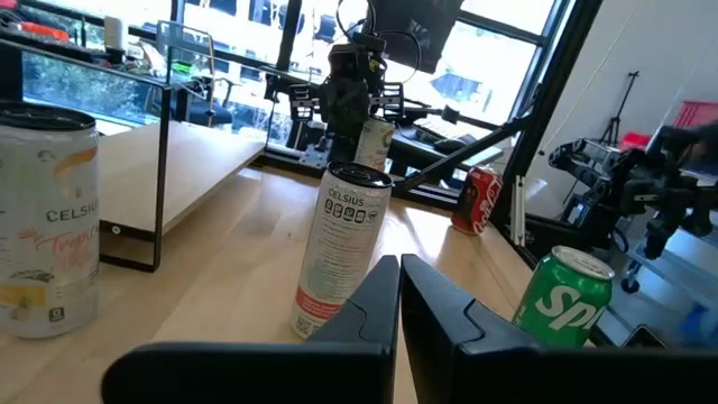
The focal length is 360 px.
Operator: Would sliding the canned beverage located at 48,135 a little rightward in the image bring it nearer to the green can located at 567,296?
Robot: Yes
Operator: If y grows downward from the top of the photo, does the green can located at 567,296 have a bigger y than the canned beverage located at 48,135?
Robot: Yes
Operator: If this image were projected onto a thin translucent screen, which side of the green can located at 567,296 would the canned beverage located at 48,135 seem to be on, right or left, to someone standing beside the projector?
Robot: Left
Operator: A scan reads the image's pixels row by row starting from the top. Which does it reach first, the green can located at 567,296 or the canned beverage located at 48,135?
Robot: The canned beverage
